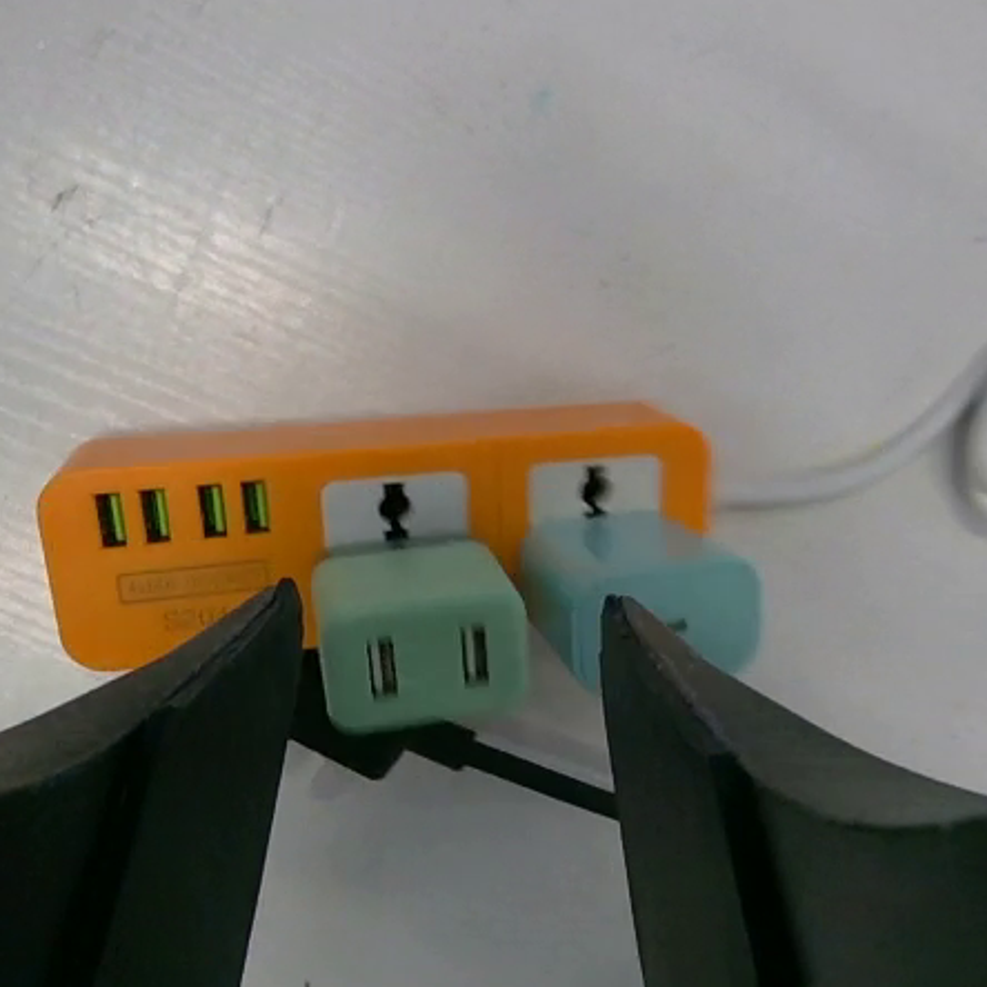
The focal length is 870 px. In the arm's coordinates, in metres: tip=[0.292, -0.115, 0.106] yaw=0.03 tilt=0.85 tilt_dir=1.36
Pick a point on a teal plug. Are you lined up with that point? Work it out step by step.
Teal plug: pixel (423, 625)
Where the gripper would land, going straight down: (428, 592)
Error right in the image ≈ -0.001 m
Error up in the image ≈ -0.007 m
Image right, in the arm's axes = (cos(yaw), sin(yaw)) = (cos(0.03), sin(0.03)) = (1.000, 0.030)
Image up, in the arm's axes = (-sin(yaw), cos(yaw)) = (-0.030, 1.000)
Move = error right · image right + error up · image up = -0.001 · (1.000, 0.030) + (-0.007) · (-0.030, 1.000) = (-0.001, -0.007) m
Target = tip + move = (0.292, -0.115) + (-0.001, -0.007) = (0.291, -0.122) m
Distance to move = √((-0.001)² + (-0.007)²) = 0.007 m
Lined up (within 0.02 m)? 0.007 < 0.02, so yes
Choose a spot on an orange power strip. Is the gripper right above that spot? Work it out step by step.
Orange power strip: pixel (165, 525)
Where the gripper would land, going straight down: (428, 592)
Error right in the image ≈ -0.052 m
Error up in the image ≈ 0.010 m
Image right, in the arm's axes = (cos(yaw), sin(yaw)) = (cos(0.03), sin(0.03)) = (1.000, 0.030)
Image up, in the arm's axes = (-sin(yaw), cos(yaw)) = (-0.030, 1.000)
Move = error right · image right + error up · image up = -0.052 · (1.000, 0.030) + 0.010 · (-0.030, 1.000) = (-0.052, 0.008) m
Target = tip + move = (0.292, -0.115) + (-0.052, 0.008) = (0.240, -0.107) m
Distance to move = √((-0.052)² + 0.008²) = 0.053 m
Lined up (within 0.02 m)? 0.053 ≥ 0.02, so no
